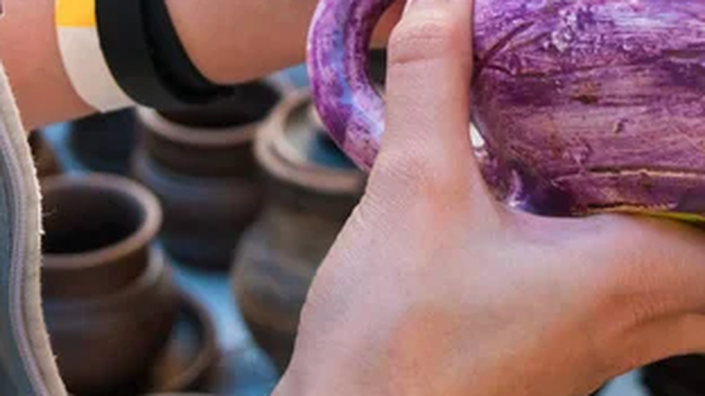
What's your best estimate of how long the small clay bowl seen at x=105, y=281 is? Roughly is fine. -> About 0.08 m.
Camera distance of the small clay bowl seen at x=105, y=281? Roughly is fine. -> Depth: 0.97 m.
